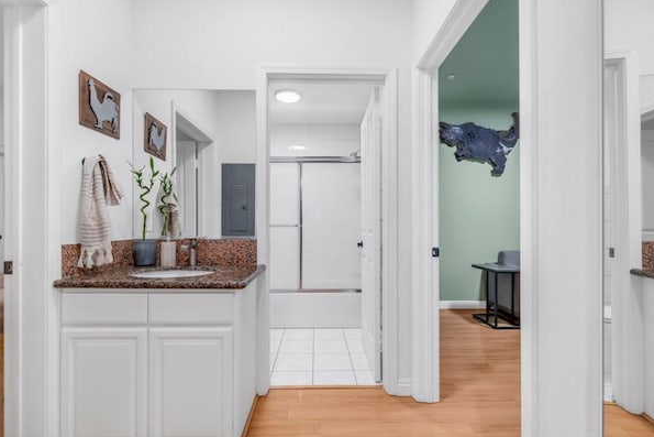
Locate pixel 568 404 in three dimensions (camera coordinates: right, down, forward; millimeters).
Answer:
(672, 517, 1037)

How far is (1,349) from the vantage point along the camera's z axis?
1.71 meters

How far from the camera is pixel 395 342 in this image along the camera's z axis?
2319 millimetres

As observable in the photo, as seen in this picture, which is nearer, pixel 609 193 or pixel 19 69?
pixel 609 193

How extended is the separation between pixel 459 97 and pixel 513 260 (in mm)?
1986

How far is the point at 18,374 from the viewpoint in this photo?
5.10ft

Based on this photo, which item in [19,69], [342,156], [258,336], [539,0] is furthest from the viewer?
[342,156]

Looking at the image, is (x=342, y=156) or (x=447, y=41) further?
(x=342, y=156)

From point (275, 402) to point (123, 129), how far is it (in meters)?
1.89

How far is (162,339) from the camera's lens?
160cm

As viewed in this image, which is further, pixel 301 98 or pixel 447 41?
pixel 301 98

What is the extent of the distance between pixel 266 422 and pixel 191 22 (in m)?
2.38

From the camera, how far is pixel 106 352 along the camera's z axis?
159 centimetres

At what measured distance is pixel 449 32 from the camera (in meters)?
1.85

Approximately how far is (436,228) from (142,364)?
5.59ft

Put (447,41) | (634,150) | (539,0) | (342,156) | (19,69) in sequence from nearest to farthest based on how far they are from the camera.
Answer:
(634,150) < (539,0) < (19,69) < (447,41) < (342,156)

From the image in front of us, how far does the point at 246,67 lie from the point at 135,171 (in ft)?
3.08

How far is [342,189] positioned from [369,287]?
2.12 m

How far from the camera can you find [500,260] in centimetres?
432

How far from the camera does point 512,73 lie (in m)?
3.67

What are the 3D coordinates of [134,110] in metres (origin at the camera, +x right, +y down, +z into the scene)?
(-1.19, -0.67, 2.31)

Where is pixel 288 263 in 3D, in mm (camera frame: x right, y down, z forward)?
(-485, 570, 4681)

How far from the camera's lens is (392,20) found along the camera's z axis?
2365 mm
